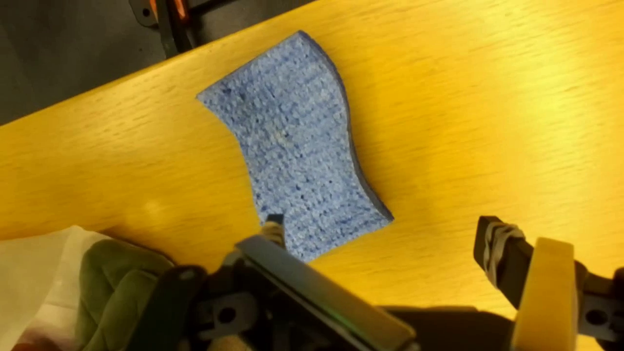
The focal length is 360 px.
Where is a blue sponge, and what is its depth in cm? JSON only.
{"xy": [278, 101], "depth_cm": 18.3}
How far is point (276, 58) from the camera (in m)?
0.177
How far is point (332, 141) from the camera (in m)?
0.189
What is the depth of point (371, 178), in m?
0.211
